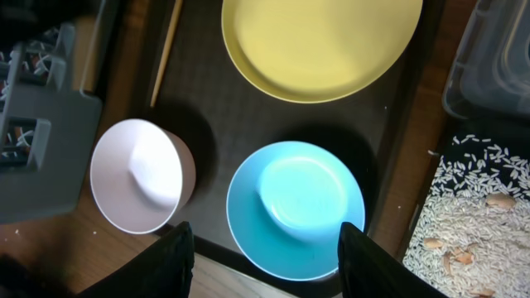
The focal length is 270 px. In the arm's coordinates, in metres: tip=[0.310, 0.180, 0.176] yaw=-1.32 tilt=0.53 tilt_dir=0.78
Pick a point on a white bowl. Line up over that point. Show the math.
White bowl: pixel (142, 165)
Spot straight below the gripper: (314, 187)
Gap right in the image ~ -0.207 m
Gap up in the image ~ 0.017 m
Image right, in the arm's axes = (cos(yaw), sin(yaw)) = (cos(-1.32), sin(-1.32)) = (0.248, -0.969)
Image up, in the arm's axes = (-sin(yaw), cos(yaw)) = (0.969, 0.248)
Move = gap right * image right + gap up * image up = -0.207 * (0.248, -0.969) + 0.017 * (0.969, 0.248) = (-0.035, 0.205) m
Goal = tip + move = (0.310, 0.180) + (-0.035, 0.205) = (0.275, 0.385) m
Length of the move = sqrt((-0.035)**2 + 0.205**2) = 0.208 m
Lined up to begin with (within 0.02 m)? 0.208 >= 0.02, so no
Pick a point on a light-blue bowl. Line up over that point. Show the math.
Light-blue bowl: pixel (295, 194)
Spot straight below the gripper: (314, 187)
Gap right in the image ~ -0.020 m
Gap up in the image ~ -0.008 m
Image right, in the arm's axes = (cos(yaw), sin(yaw)) = (cos(-1.32), sin(-1.32)) = (0.248, -0.969)
Image up, in the arm's axes = (-sin(yaw), cos(yaw)) = (0.969, 0.248)
Move = gap right * image right + gap up * image up = -0.020 * (0.248, -0.969) + (-0.008) * (0.969, 0.248) = (-0.013, 0.017) m
Goal = tip + move = (0.310, 0.180) + (-0.013, 0.017) = (0.297, 0.197) m
Length of the move = sqrt((-0.013)**2 + 0.017**2) = 0.021 m
Lined up to begin with (within 0.02 m)? 0.021 >= 0.02, so no
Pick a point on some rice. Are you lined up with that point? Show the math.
Rice: pixel (457, 220)
Spot straight below the gripper: (314, 187)
Gap right in the image ~ 0.123 m
Gap up in the image ~ -0.024 m
Image right, in the arm's axes = (cos(yaw), sin(yaw)) = (cos(-1.32), sin(-1.32)) = (0.248, -0.969)
Image up, in the arm's axes = (-sin(yaw), cos(yaw)) = (0.969, 0.248)
Move = gap right * image right + gap up * image up = 0.123 * (0.248, -0.969) + (-0.024) * (0.969, 0.248) = (0.007, -0.125) m
Goal = tip + move = (0.310, 0.180) + (0.007, -0.125) = (0.317, 0.055) m
Length of the move = sqrt(0.007**2 + (-0.125)**2) = 0.125 m
Lined up (within 0.02 m)? 0.125 >= 0.02, so no
